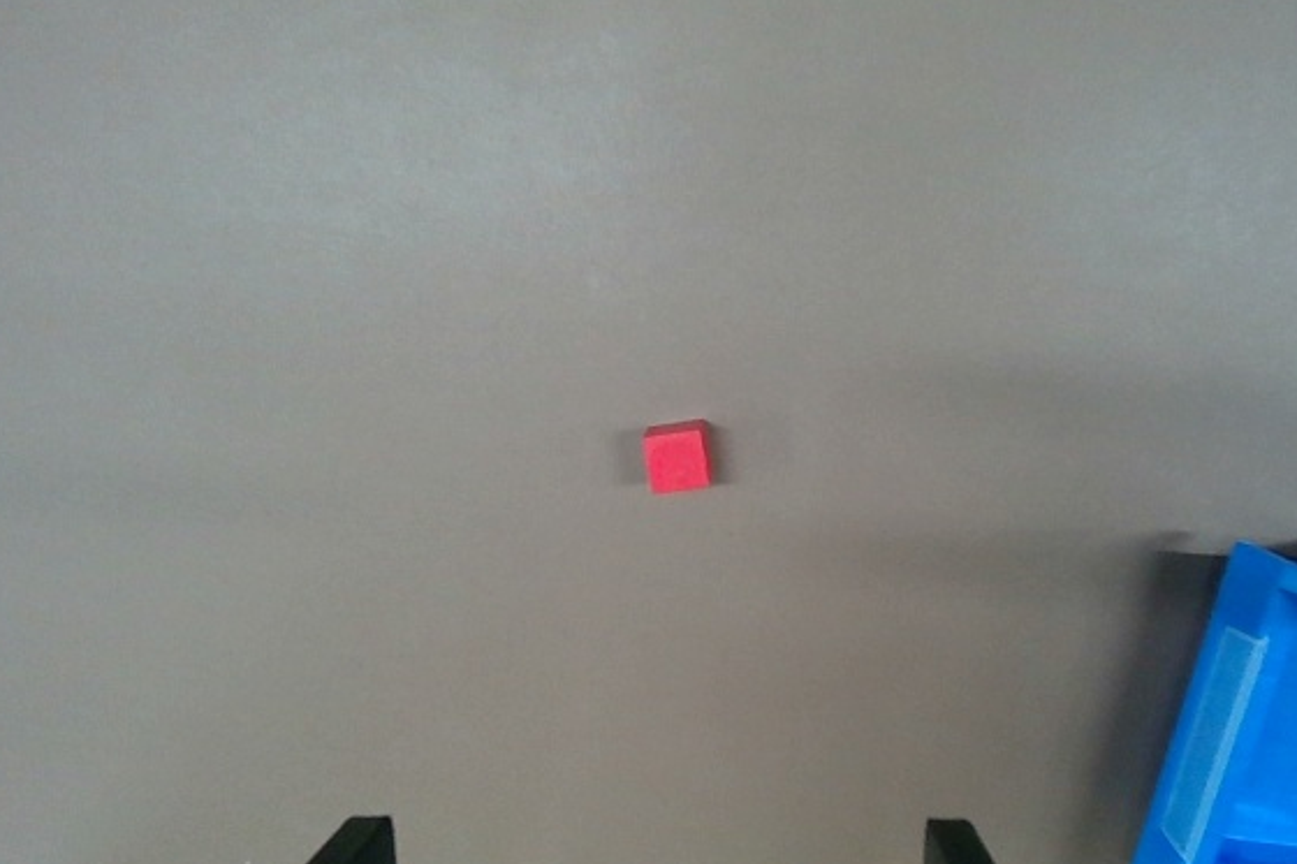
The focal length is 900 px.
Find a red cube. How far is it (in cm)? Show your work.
Pixel: (677, 448)
Edge pixels: (674, 424), (679, 488)
Span in pixels = sqrt((679 - 674)^2 + (488 - 424)^2) = 64 px
Real span ≈ 3.9 cm
Depth = focal length * real span / span in pixels = 900 * 3.9 / 64 = 54.8 cm
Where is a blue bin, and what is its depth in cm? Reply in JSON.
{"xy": [1295, 851], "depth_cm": 60.1}
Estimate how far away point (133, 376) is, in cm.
57.0
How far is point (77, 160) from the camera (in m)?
0.533
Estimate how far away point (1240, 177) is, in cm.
49.4
